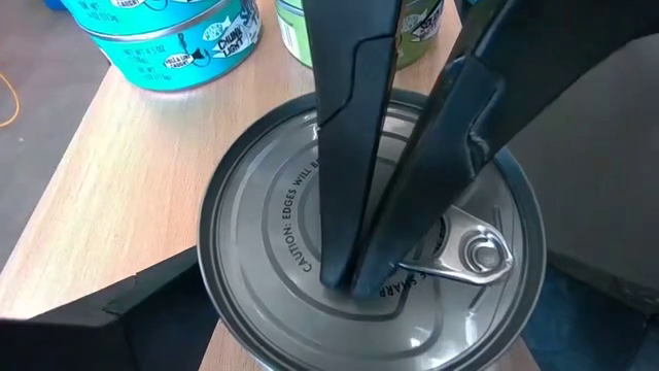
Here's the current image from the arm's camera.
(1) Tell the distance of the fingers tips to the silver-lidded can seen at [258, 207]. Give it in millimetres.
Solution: roughly 36 millimetres
